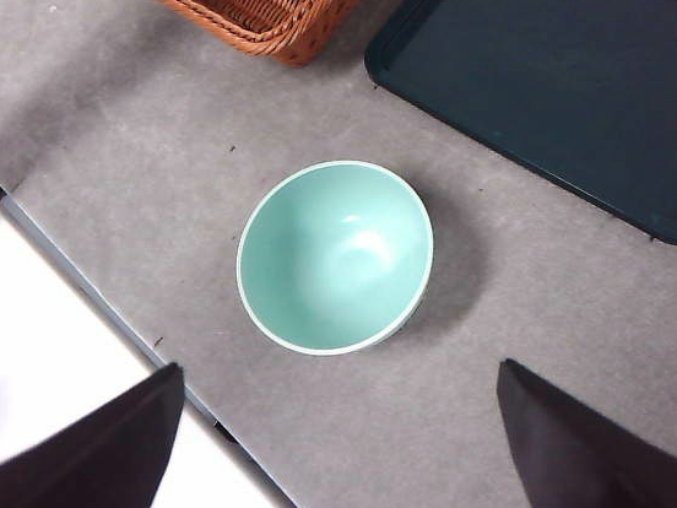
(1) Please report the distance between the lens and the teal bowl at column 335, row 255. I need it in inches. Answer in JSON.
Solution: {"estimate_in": 15.0}
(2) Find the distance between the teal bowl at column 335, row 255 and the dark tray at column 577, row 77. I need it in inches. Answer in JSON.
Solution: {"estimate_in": 7.9}
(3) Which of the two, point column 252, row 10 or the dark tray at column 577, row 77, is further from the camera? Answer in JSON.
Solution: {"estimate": "point column 252, row 10"}
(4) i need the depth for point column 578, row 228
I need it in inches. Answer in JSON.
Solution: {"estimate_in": 13.3}
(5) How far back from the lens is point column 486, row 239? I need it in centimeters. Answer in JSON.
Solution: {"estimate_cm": 35.4}
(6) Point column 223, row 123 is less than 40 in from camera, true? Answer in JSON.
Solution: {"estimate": true}
